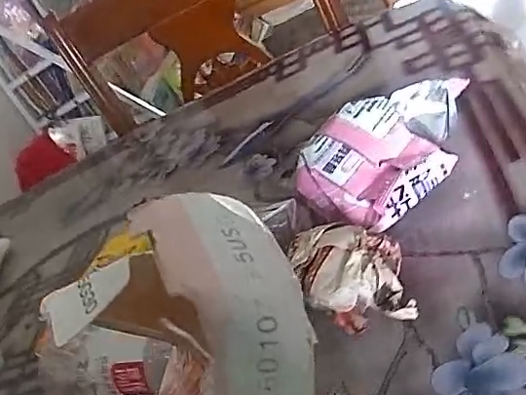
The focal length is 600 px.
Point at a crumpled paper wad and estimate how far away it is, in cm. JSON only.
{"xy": [351, 263], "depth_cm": 30.6}
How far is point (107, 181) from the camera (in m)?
0.752
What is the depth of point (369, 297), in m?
0.317
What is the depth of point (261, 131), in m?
0.615
